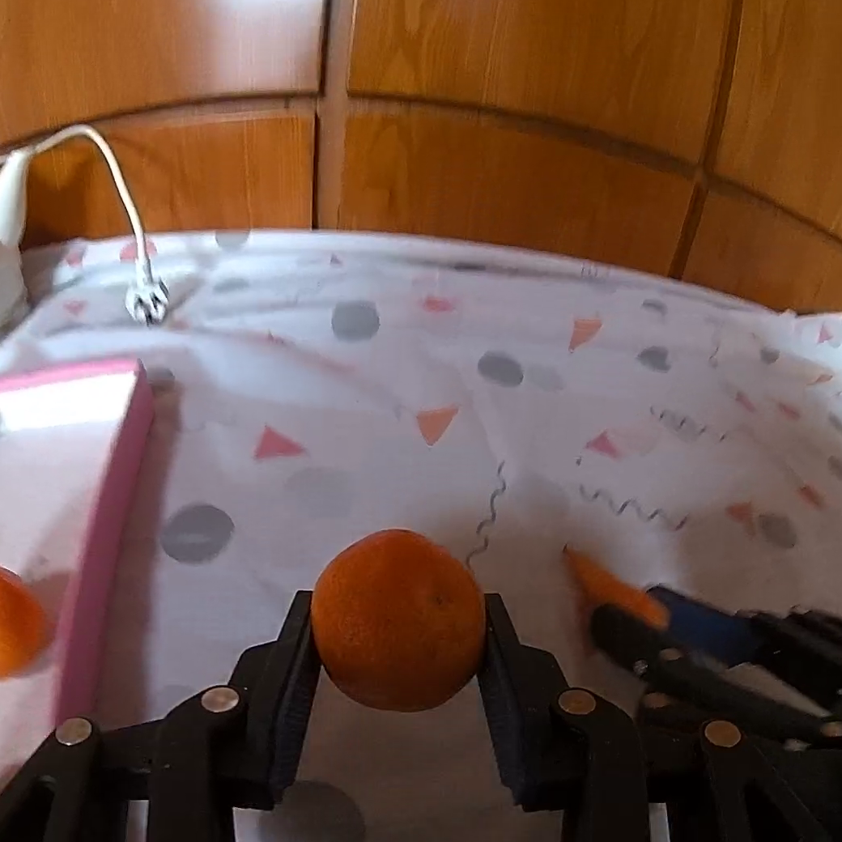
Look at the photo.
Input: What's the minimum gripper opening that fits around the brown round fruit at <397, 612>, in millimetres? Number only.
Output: 37
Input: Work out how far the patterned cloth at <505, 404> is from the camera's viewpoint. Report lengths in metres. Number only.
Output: 0.286
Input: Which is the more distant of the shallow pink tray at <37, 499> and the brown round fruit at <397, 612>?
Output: shallow pink tray
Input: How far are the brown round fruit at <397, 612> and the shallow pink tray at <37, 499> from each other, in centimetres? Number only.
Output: 18.9
